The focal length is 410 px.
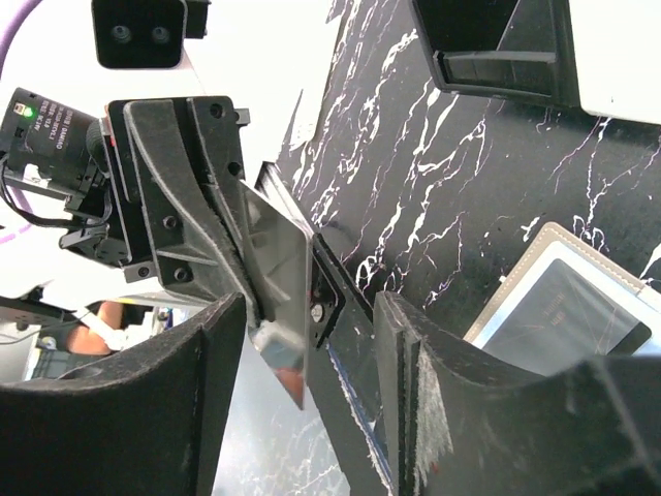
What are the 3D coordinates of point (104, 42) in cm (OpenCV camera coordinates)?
(-10.7, -9.9, 19.1)

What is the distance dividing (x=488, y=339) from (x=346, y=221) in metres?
0.23

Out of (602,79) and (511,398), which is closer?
(511,398)

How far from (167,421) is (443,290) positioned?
0.24 m

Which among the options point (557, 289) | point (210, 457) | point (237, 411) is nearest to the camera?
point (210, 457)

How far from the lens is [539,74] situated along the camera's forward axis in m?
0.20

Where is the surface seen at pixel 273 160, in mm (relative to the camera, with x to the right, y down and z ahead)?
(-100, -157, 702)

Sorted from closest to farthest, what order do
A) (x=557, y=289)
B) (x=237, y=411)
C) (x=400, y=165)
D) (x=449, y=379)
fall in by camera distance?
(x=449, y=379) < (x=557, y=289) < (x=400, y=165) < (x=237, y=411)

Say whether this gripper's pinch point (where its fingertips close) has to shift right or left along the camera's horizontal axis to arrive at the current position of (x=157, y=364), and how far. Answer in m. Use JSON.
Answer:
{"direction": "left", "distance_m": 0.026}

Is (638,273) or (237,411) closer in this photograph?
(638,273)

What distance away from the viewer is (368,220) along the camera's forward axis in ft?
1.30

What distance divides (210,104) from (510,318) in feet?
0.65

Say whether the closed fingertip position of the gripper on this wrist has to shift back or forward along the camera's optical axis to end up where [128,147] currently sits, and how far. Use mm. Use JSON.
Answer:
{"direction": "forward", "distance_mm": 50}

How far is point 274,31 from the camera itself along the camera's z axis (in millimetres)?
612

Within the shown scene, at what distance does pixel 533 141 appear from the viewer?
0.811 ft

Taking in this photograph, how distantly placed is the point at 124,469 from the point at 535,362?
0.20 m

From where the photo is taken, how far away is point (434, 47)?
27.2 cm

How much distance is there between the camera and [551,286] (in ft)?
0.68

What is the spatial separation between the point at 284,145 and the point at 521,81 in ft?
1.60

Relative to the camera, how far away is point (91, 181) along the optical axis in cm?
25.3

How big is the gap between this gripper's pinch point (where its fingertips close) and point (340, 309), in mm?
267

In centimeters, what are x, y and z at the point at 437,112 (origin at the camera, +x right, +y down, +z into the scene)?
(8.8, -11.5, 33.4)

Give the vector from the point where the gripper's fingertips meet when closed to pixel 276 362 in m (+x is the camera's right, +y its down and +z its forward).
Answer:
(-0.015, 0.030, 0.024)

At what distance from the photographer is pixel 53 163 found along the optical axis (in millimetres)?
240

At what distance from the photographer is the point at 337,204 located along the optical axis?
0.46 metres

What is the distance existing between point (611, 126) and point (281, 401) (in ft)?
1.41
